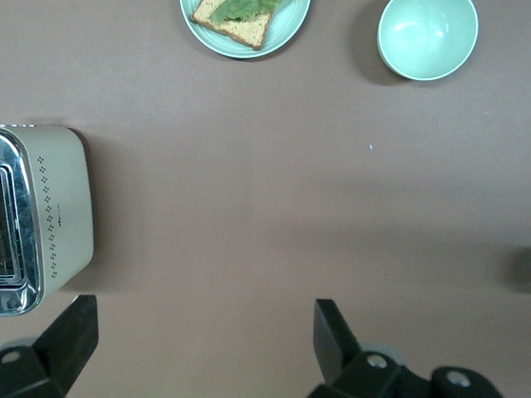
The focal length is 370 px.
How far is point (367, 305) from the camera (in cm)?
62.8
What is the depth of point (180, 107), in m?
0.607
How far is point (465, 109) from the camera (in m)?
0.573
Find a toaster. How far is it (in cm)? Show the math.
Location: (22, 177)
Edge pixels: (1, 124), (15, 314)
Span in pixels = sqrt((15 - 1)**2 + (314 - 124)**2) = 191 px
Actual span ~ 25.8 cm
Depth = focal length * actual span / span in pixels = 370 * 25.8 / 191 = 50.0 cm
